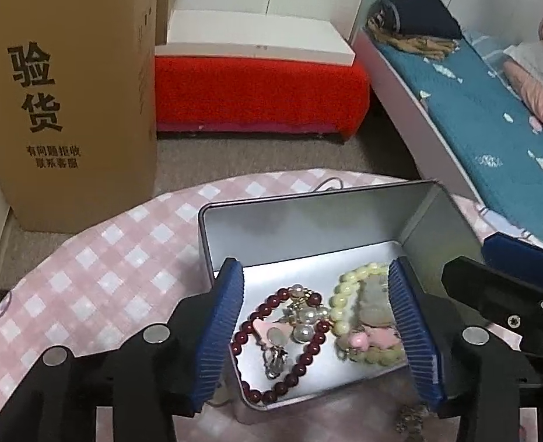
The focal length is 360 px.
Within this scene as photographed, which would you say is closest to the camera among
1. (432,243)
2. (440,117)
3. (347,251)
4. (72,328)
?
(72,328)

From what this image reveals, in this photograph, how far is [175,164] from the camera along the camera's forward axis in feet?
4.081

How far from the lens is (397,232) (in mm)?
247

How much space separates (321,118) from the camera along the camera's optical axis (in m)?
1.304

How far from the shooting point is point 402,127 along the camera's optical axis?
110.8 cm

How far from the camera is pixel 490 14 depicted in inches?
52.05

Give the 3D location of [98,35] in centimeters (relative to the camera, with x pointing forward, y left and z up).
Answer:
(56.8, 34.5, 33.5)

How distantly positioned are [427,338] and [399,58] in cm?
128.1

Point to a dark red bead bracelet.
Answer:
[279,344]

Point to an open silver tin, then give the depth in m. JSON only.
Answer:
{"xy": [318, 218], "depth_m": 0.202}

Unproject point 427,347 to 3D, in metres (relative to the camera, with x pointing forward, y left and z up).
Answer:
(0.077, -0.036, -0.031)

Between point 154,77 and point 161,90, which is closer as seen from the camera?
point 154,77

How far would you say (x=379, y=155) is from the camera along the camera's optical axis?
1.450 metres

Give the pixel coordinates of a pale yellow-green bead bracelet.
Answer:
(353, 279)

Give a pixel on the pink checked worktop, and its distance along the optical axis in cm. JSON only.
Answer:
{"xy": [95, 252], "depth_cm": 21.7}

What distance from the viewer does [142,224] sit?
0.777 feet

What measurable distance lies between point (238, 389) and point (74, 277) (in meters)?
0.138

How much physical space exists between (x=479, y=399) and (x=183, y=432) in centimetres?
15.8

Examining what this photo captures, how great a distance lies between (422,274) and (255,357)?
0.126 metres

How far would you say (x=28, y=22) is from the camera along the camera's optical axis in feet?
1.637

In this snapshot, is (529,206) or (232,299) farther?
(529,206)
